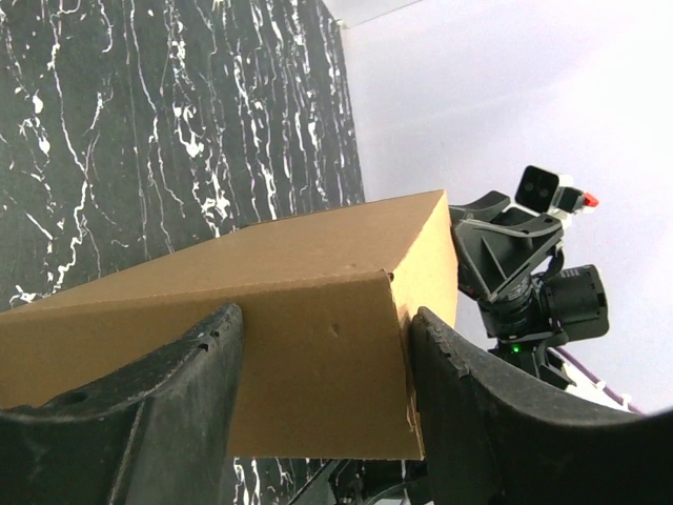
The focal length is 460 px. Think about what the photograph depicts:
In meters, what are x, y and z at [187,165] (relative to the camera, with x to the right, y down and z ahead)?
(-0.115, -0.067, 0.351)

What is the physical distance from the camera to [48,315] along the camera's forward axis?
0.555ft

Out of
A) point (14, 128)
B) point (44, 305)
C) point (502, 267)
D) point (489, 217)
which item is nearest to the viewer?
point (44, 305)

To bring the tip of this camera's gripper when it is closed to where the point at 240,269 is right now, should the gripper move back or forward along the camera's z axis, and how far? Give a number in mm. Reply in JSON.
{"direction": "forward", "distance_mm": 23}

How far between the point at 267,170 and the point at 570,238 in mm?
569

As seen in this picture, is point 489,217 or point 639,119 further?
point 639,119

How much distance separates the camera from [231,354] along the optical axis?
125mm

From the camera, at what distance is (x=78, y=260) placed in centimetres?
24.3

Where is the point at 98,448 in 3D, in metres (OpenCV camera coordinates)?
(-0.029, 0.024, 0.055)

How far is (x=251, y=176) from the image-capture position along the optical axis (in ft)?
1.480

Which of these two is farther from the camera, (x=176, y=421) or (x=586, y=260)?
(x=586, y=260)

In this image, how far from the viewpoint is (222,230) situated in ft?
1.260

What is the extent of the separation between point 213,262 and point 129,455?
14.5 cm

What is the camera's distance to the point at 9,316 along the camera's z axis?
0.178m

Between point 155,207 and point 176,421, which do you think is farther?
point 155,207

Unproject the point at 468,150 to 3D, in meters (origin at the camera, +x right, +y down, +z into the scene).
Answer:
(0.245, -0.188, 0.847)

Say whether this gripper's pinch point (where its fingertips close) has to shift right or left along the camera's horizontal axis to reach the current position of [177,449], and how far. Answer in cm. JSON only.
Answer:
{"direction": "left", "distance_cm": 2.5}

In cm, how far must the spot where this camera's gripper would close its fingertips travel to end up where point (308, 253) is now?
3.6

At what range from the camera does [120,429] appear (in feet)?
0.199

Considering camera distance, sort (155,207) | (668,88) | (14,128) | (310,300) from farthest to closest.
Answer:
(668,88), (155,207), (14,128), (310,300)

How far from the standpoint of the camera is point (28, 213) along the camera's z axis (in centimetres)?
22.1

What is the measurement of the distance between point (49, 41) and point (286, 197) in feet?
0.975

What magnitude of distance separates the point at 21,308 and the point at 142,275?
50mm

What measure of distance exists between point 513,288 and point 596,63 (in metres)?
0.593

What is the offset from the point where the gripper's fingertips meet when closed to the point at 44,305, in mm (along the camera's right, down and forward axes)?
(-115, 3, 34)

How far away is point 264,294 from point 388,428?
0.180 ft

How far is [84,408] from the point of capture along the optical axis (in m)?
0.063
